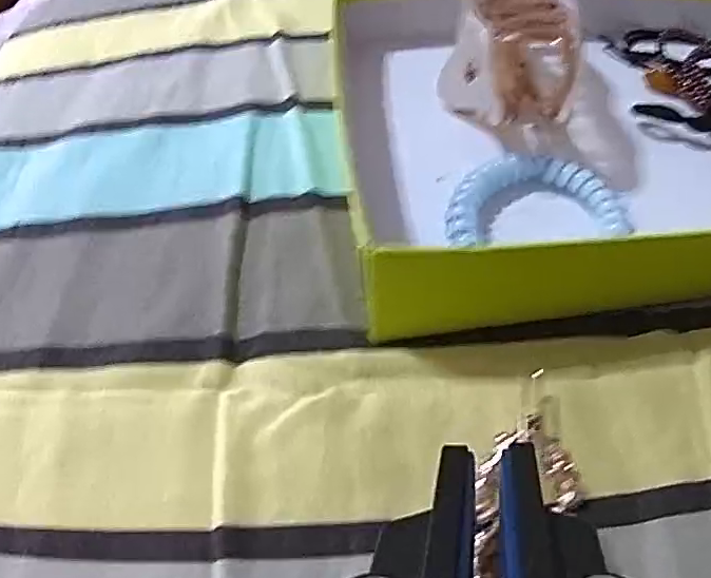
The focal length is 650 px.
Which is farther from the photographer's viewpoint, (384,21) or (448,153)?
(384,21)

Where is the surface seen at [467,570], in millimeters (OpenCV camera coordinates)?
(14, 39, 84)

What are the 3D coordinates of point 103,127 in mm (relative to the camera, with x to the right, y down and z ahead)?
(-99, -61, 234)

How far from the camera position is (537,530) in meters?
0.087

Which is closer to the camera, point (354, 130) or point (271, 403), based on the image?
point (271, 403)

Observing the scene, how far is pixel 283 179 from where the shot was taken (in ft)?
0.673

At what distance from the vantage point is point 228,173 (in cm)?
20.9

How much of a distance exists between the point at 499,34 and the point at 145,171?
125 mm

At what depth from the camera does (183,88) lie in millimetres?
244

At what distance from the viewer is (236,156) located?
21.4cm

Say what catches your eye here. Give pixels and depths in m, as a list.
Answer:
- gold filigree hair clip (559, 481): 0.137 m
- tray (705, 281): 0.155 m

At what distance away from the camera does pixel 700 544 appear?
0.406 feet

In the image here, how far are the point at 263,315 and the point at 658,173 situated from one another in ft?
0.440

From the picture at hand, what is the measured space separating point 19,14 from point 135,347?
417 millimetres

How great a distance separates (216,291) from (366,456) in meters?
0.064

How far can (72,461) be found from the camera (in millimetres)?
149

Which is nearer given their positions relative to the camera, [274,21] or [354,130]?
[354,130]

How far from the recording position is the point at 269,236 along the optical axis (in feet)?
0.623
